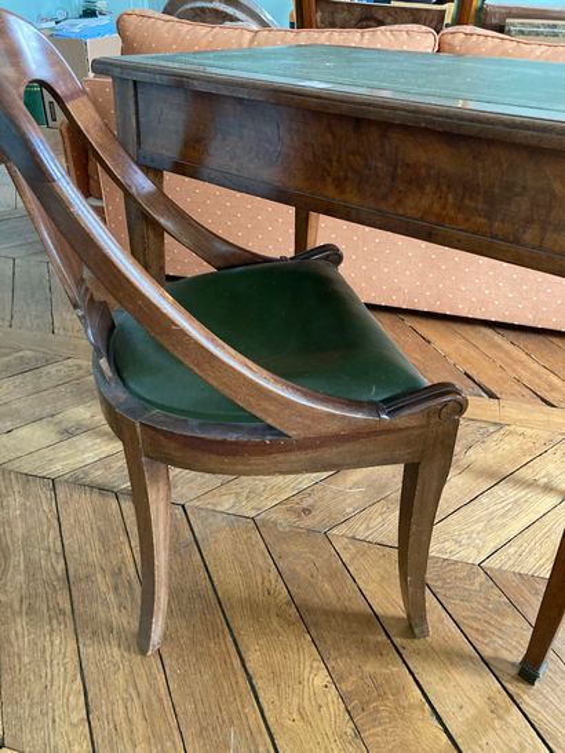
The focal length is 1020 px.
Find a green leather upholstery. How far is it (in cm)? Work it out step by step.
Position in the image: (272, 337)
Opposite edges: (112, 346), (385, 335)
Size in pixels = sqrt((385 - 112)^2 + (346 - 335)^2) = 273 px
Real size ≈ 42.5 cm
Distance from the camera = focal length * real size / size in pixels = 1020 * 42.5 / 273 = 158.8 cm
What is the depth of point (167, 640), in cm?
174.6
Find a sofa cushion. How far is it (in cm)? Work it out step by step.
Position in the image: (239, 36)
Opposite edges: (120, 33), (434, 39)
Size in pixels = sqrt((434 - 120)^2 + (39 - 33)^2) = 314 px
Real size ≈ 77.7 cm
Distance from the camera = focal length * real size / size in pixels = 1020 * 77.7 / 314 = 252.4 cm
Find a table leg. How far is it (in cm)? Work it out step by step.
Position in the image: (134, 214)
Opposite edges: (120, 79), (161, 282)
Size in pixels = sqrt((161 - 120)^2 + (282 - 79)^2) = 207 px
Real size ≈ 35.7 cm
Distance from the camera = focal length * real size / size in pixels = 1020 * 35.7 / 207 = 175.9 cm
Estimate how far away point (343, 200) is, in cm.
148.2
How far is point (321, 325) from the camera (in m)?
1.625
